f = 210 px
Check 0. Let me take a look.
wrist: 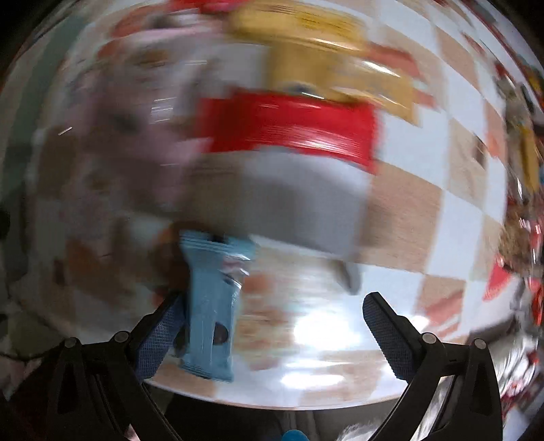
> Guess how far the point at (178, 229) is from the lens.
It's roughly 9.7 cm from the lens.
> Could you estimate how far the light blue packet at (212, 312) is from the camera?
8.7 cm or so.
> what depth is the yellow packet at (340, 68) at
It's roughly 8.1 cm from the lens.
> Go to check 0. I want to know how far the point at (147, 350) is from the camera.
Roughly 6.1 cm.
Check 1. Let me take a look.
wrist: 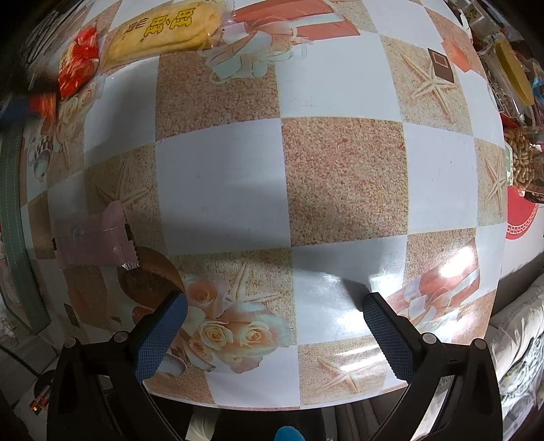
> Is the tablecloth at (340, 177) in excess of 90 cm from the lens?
No.
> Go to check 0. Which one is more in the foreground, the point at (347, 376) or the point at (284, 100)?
That would be the point at (284, 100).
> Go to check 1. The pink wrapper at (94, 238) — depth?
Its depth is about 37.7 cm.
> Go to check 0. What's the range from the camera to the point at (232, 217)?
About 9.9 cm from the camera.
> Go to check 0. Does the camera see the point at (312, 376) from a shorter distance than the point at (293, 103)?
No.
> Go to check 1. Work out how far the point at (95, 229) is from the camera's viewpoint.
It's 37.5 cm away.
